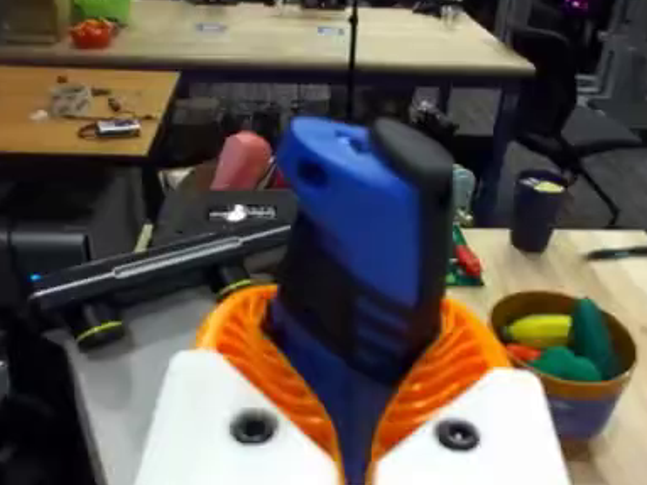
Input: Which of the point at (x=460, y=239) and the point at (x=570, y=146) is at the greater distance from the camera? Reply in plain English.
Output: The point at (x=570, y=146) is further.
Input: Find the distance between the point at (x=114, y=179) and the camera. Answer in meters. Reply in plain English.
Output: About 1.72 meters.
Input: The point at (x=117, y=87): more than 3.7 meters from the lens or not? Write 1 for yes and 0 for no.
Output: 0
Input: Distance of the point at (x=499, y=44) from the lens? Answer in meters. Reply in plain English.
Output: About 2.31 meters from the camera.
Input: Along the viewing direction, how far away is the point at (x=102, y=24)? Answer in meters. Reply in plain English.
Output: About 2.17 meters.
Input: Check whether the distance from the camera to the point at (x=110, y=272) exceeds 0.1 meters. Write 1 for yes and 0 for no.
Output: 1
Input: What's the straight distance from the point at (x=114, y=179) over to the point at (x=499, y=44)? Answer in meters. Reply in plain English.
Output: Looks like 1.48 meters.
